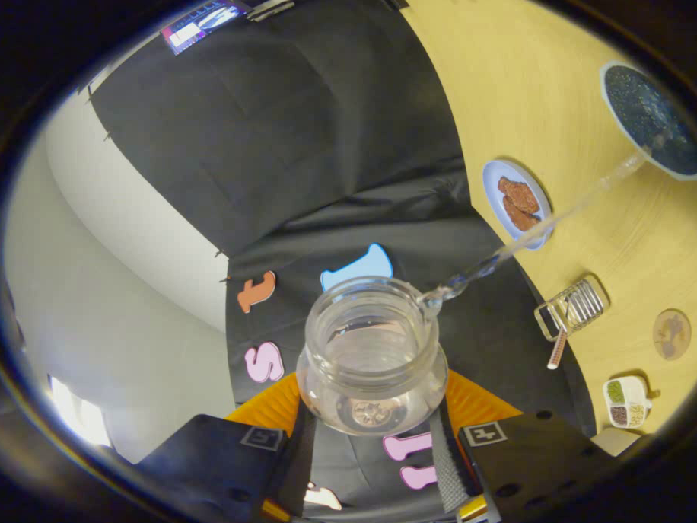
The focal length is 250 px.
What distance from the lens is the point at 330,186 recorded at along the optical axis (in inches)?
47.93

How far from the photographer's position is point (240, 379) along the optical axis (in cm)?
104.2

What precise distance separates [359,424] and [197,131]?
1.195 m

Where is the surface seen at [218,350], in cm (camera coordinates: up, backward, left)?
(-134.5, -286.3, 180.9)

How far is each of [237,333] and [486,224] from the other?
1360 millimetres

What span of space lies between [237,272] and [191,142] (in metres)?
1.087

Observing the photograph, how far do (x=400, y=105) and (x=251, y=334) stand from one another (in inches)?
54.52

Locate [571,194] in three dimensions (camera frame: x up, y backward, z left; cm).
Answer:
(11.3, -23.0, -30.5)

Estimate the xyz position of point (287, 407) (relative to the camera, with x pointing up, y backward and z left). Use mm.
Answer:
(-77, -96, 31)

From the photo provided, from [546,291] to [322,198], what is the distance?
3.738 ft

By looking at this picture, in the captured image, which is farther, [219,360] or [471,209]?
[219,360]

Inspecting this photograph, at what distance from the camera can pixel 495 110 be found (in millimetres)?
292

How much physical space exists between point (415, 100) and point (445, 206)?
1.686 feet

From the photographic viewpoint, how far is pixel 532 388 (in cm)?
44.1

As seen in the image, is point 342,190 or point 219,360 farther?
point 219,360

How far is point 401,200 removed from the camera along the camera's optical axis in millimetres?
1052

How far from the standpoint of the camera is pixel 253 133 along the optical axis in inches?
34.53

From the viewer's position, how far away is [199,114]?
0.687 m

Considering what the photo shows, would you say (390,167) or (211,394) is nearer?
(390,167)

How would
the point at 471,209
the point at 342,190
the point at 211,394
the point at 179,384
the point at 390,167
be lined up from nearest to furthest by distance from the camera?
1. the point at 471,209
2. the point at 390,167
3. the point at 342,190
4. the point at 179,384
5. the point at 211,394

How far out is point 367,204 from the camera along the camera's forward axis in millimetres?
1173

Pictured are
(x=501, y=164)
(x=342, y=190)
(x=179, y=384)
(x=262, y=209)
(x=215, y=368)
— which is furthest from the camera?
(x=215, y=368)

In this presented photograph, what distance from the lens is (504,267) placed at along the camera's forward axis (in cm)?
66.0
